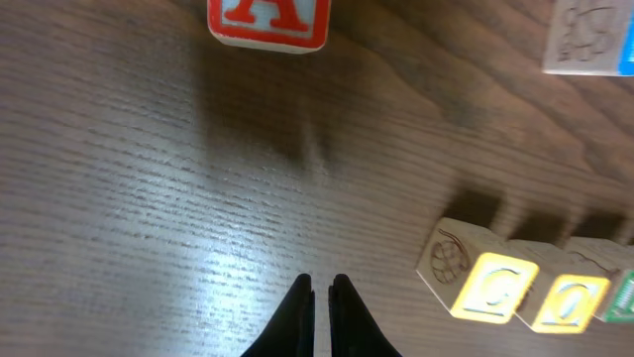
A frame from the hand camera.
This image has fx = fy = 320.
Q: what depth is the point at (118, 299) at
Reply in plain English.
A: The depth is 12.8 centimetres.
Q: Distance from camera: which is greater, the point at (572, 15) or the point at (56, 32)? Reply in plain English.
A: The point at (572, 15) is farther.
Q: From this vantage point, how far off is the point at (73, 146)? Reply in plain English.
A: Looks like 10.7 centimetres.
Q: Give the depth of the point at (513, 120) relative to the camera. Reply in plain English.
A: Approximately 13.7 centimetres.
